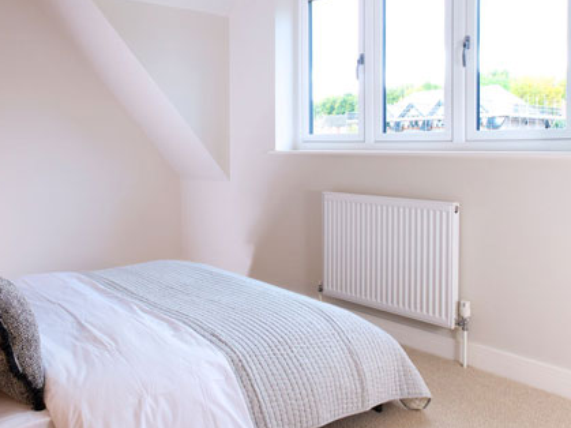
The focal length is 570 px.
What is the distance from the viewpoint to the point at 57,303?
2292 millimetres

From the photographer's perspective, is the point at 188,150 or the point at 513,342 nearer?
the point at 513,342

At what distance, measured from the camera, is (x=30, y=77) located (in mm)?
3888

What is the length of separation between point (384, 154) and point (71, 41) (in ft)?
8.04

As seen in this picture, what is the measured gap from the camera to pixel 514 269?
2.85m

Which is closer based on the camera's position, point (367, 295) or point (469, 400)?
point (469, 400)

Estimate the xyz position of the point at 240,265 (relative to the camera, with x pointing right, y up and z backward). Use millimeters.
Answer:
(-350, -385, -4344)

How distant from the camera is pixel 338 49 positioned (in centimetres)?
377

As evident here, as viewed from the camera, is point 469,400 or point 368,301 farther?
point 368,301

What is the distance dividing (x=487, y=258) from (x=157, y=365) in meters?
1.86

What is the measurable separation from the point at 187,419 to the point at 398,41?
259cm

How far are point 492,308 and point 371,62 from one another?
61.8 inches

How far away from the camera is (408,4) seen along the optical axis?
3369 mm

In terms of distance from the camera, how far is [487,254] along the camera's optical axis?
294 cm

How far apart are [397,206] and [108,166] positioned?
231 cm

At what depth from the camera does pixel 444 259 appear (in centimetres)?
299

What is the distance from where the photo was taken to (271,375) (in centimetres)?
190

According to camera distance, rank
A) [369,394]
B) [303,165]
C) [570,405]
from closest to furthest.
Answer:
[369,394]
[570,405]
[303,165]

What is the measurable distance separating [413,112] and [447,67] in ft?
1.07

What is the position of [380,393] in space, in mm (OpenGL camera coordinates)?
(351, -672, -2220)

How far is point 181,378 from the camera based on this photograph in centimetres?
168

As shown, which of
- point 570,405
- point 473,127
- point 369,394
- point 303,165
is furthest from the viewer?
point 303,165

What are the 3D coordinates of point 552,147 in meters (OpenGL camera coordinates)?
(1.22, 0.31, -2.80)
